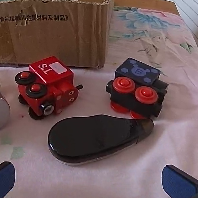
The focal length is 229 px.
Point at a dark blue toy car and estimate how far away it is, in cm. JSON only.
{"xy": [137, 92], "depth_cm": 18.9}
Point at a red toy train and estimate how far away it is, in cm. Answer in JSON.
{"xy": [46, 91], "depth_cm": 18.7}
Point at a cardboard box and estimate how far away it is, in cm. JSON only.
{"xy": [23, 31], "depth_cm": 21.3}
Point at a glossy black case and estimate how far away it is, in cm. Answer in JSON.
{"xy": [94, 138], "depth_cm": 17.4}
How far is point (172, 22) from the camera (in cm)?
34.3
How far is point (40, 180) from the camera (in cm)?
16.1
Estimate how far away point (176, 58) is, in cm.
26.0
